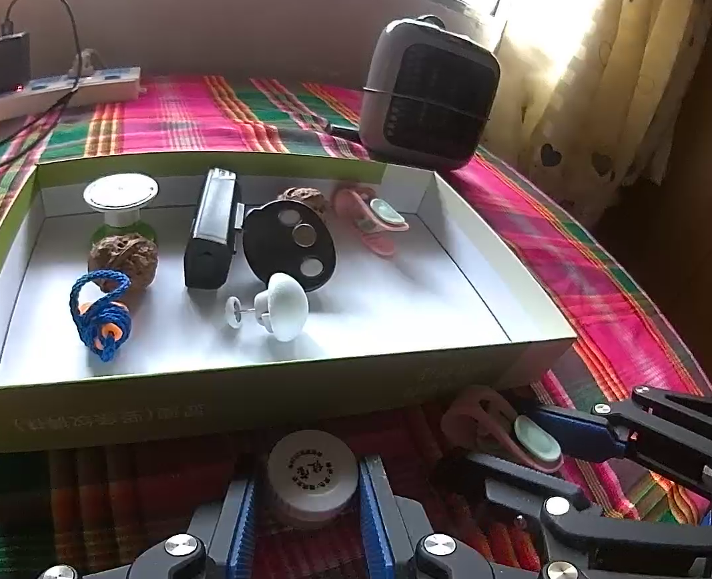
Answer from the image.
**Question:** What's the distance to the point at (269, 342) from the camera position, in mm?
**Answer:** 159 mm

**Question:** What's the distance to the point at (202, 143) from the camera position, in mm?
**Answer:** 293 mm

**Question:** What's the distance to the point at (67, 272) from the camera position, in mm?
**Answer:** 154 mm

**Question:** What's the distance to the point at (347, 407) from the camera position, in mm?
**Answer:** 136 mm

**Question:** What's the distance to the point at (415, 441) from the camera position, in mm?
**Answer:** 146 mm

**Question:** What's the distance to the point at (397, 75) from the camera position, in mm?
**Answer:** 309 mm

